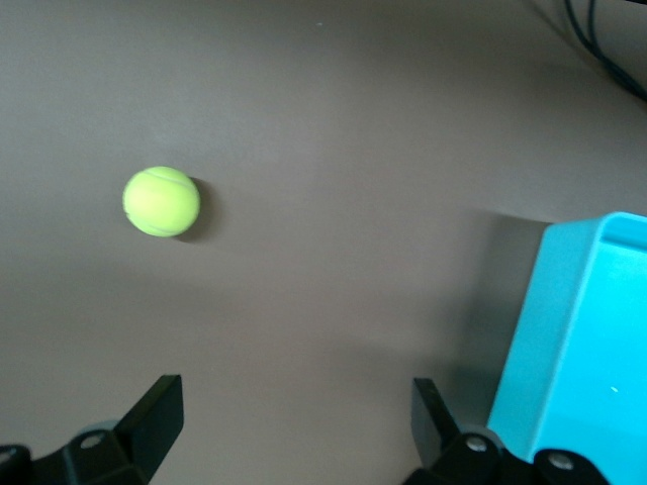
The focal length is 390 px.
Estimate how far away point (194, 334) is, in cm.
41.4
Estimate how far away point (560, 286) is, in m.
0.328
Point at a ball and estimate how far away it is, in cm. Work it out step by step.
Pixel: (161, 201)
Endpoints: (122, 201), (200, 201)
Size in pixels = 200 − 122 = 78 px
True size ≈ 6.9 cm
Depth = focal length × true size / size in pixels = 390 × 6.9 / 78 = 34.5 cm
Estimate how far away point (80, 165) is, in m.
0.407
